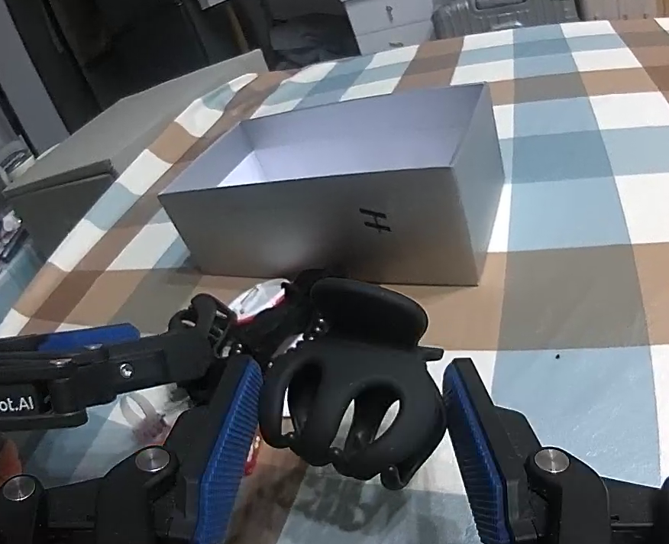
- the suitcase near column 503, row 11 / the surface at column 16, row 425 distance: 151.1 centimetres
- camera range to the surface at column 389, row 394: 10.9 centimetres
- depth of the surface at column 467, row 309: 20.5 centimetres
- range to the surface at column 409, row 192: 19.3 centimetres
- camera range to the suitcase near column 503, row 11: 121.4 centimetres
